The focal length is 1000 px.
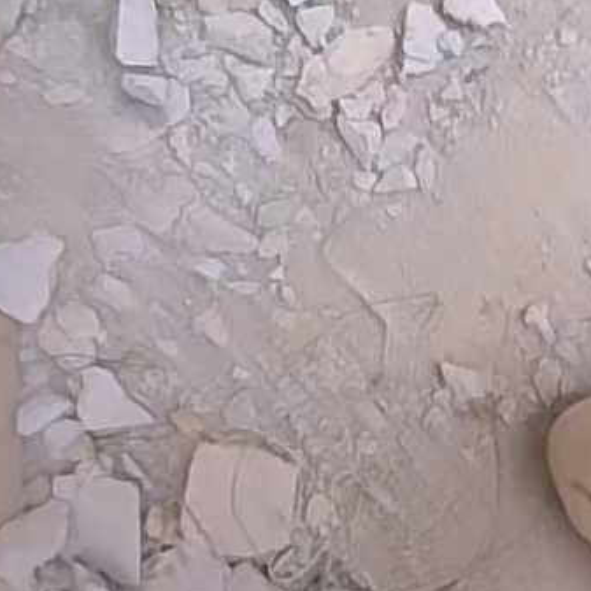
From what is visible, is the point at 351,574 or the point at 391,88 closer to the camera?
the point at 391,88

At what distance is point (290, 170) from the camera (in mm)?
682

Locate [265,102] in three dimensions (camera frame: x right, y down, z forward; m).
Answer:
(-0.020, -0.131, 0.674)

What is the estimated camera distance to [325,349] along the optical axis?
707 millimetres

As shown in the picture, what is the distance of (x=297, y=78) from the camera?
66.7 centimetres

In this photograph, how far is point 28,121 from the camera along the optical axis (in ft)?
2.331

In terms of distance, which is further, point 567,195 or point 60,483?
point 60,483

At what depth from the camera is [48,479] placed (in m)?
0.754

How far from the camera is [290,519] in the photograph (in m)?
0.729

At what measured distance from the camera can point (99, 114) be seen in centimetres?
69.7

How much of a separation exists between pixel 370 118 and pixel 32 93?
0.241 m

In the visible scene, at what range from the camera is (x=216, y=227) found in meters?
0.698

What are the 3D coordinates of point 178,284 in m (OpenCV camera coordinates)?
(-0.083, -0.008, 0.712)

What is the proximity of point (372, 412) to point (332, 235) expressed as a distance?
0.131 metres

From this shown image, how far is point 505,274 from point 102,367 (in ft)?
0.965

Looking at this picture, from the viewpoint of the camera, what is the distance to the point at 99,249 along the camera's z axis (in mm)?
715

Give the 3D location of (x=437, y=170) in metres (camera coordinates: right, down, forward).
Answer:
(0.097, -0.085, 0.673)

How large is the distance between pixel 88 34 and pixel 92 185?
0.104m

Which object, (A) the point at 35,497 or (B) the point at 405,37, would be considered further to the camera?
(A) the point at 35,497

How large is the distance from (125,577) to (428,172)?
14.28 inches

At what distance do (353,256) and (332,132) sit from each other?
0.087m
